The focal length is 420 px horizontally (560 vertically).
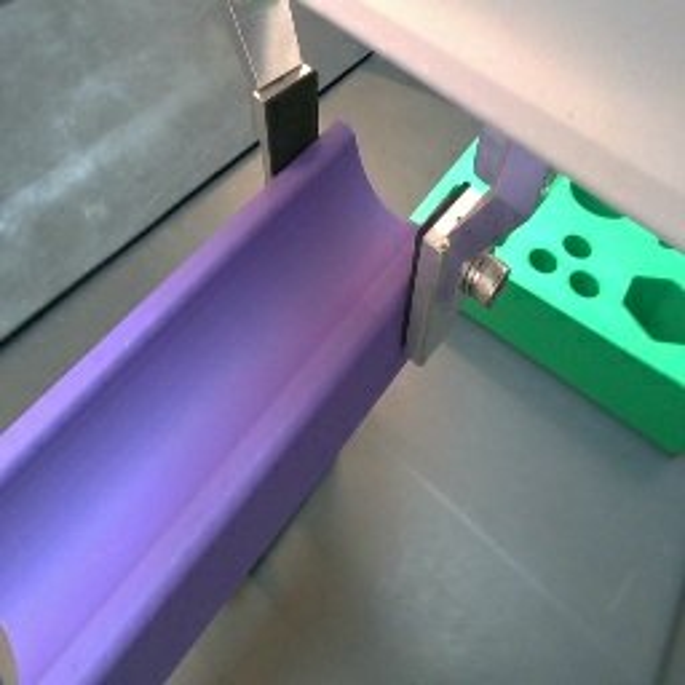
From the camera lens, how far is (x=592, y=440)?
301 mm

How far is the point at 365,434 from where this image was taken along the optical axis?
1.032 ft

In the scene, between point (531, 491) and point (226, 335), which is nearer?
point (226, 335)

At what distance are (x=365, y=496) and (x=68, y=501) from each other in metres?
0.210

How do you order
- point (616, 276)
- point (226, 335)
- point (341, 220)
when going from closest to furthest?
point (226, 335) < point (341, 220) < point (616, 276)

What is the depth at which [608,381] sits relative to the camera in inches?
11.71

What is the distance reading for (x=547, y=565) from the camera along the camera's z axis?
10.30 inches

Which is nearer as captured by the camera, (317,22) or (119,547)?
(119,547)

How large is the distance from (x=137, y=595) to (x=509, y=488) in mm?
256

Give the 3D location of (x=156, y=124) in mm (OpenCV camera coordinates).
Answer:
(-196, -180, 457)

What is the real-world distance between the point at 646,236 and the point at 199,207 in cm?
42.3

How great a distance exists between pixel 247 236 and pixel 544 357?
27.1 centimetres

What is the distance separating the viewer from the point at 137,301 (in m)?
0.400

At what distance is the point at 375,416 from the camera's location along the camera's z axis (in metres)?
0.323

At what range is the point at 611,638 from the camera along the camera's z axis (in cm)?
24.0

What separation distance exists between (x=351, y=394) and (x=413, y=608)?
0.558ft

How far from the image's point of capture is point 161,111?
46.1cm

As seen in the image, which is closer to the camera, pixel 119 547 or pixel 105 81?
pixel 119 547

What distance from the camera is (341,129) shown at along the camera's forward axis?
0.533ft

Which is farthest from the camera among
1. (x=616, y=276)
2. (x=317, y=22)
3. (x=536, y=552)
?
(x=317, y=22)

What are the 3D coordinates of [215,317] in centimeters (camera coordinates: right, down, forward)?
(-3.8, -0.6, 13.4)

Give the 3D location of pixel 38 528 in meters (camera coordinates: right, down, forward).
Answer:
(-0.076, 0.036, 0.107)

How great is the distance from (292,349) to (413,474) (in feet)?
0.622
